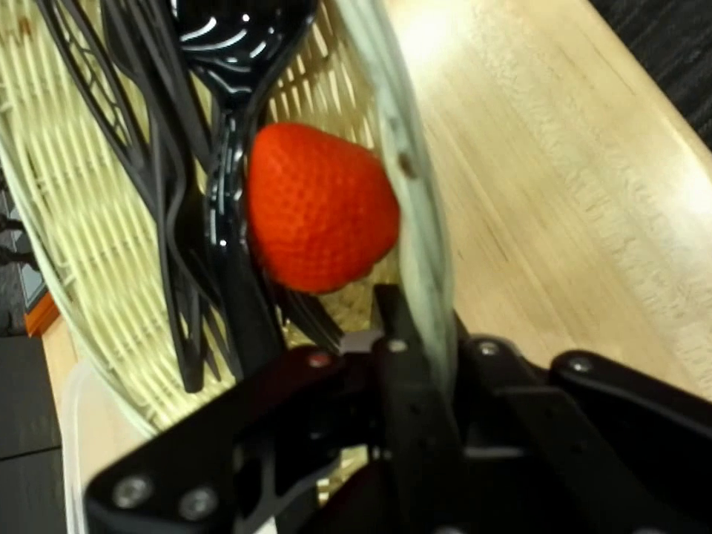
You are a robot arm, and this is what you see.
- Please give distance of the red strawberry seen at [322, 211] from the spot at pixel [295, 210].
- 0.8 centimeters
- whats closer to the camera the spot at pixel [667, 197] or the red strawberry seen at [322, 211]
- the red strawberry seen at [322, 211]
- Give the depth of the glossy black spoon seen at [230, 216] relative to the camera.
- 16.4 centimeters
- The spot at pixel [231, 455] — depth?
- 8.8 centimeters
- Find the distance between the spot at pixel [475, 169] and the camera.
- 29.9 centimeters
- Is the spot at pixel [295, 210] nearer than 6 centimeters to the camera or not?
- no
